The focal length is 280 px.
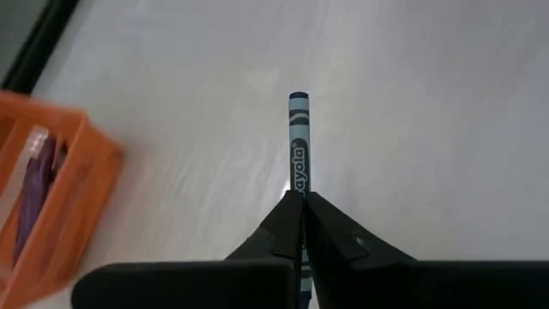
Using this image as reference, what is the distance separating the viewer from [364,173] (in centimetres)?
18.8

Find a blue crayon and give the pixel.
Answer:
[297, 142]

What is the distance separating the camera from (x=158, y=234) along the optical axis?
20.3 centimetres

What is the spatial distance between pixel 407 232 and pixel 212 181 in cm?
13.8

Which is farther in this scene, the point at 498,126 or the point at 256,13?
the point at 256,13

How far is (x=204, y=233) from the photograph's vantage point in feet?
0.649

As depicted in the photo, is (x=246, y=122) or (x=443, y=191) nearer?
(x=443, y=191)

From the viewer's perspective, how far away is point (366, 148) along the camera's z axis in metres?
0.192

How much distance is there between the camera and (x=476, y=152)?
7.03 inches

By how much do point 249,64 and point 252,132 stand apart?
61mm

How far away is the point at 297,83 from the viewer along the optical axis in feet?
0.716

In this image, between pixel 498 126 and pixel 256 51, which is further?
pixel 256 51

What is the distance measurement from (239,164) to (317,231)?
0.442 feet

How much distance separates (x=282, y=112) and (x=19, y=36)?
30.8 centimetres

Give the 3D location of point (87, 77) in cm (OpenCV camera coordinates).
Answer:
(-18.1, -7.5, 26.1)

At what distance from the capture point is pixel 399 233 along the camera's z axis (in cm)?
17.3

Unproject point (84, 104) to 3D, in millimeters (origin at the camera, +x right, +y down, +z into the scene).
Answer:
(-177, -49, 253)

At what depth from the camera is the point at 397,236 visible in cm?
17.3
